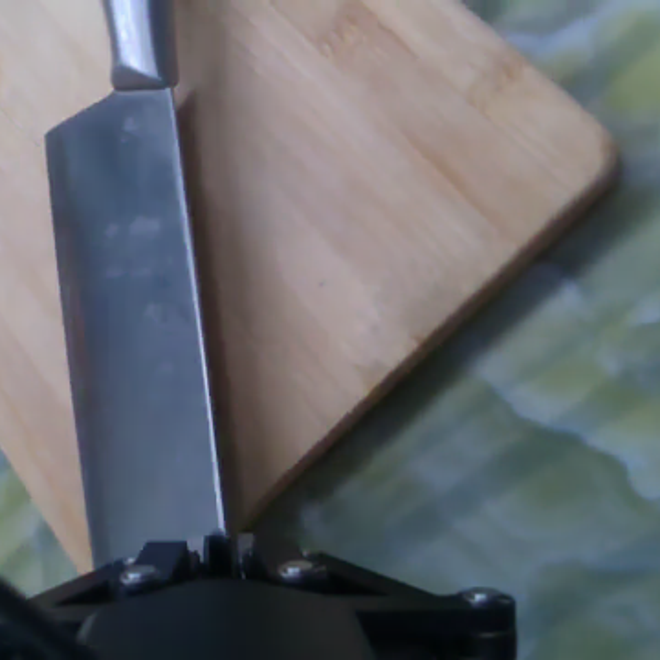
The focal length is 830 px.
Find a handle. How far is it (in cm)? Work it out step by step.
Pixel: (140, 43)
Edge pixels: (112, 46), (172, 41)
Size in the image = √((172 - 112)² + (46 - 41)²) = 60 px
Actual size ≈ 1.9 cm
Depth = focal length × actual size / size in the image = 830 × 1.9 / 60 = 26.3 cm
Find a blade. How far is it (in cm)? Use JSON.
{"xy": [114, 154], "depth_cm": 25.4}
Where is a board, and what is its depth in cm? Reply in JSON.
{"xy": [396, 158], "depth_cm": 26.1}
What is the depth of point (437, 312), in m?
0.254
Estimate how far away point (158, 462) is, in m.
0.243
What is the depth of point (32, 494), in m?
0.331
